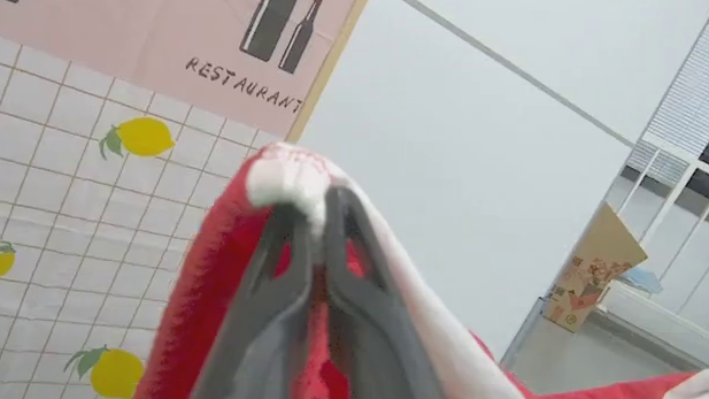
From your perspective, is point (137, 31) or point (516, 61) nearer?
point (137, 31)

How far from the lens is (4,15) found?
20.26 inches

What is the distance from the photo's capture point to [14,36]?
1.736 feet

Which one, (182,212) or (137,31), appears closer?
(137,31)

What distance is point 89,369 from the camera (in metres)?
0.765

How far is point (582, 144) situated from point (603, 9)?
0.337m

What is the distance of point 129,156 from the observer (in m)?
0.656

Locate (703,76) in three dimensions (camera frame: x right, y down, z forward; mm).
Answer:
(1945, -696, 3326)

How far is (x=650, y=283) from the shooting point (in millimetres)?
3449

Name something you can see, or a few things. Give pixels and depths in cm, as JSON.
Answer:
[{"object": "cardboard box", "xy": [594, 278], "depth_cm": 299.8}]

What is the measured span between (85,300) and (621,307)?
3.540 m

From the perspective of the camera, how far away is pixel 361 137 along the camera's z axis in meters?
1.075

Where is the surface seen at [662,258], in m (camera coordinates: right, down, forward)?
(1.810, 0.341, 3.567)

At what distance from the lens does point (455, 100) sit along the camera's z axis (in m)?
1.167

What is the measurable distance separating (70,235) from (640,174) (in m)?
3.487

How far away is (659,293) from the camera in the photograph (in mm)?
3581

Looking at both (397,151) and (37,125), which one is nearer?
(37,125)

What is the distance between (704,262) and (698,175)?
513mm
